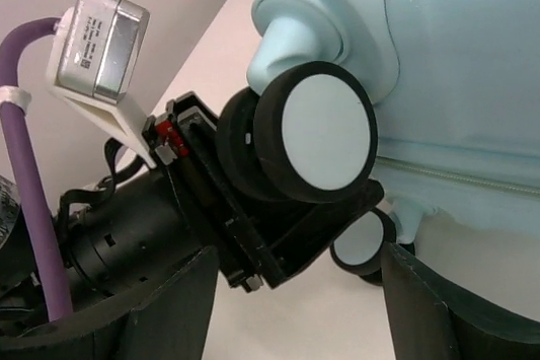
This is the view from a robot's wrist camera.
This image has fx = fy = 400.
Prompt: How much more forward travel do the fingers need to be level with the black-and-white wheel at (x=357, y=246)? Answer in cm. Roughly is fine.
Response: The black-and-white wheel at (x=357, y=246) is 9 cm ahead.

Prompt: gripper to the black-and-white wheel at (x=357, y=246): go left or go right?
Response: Right, as far as I can tell.

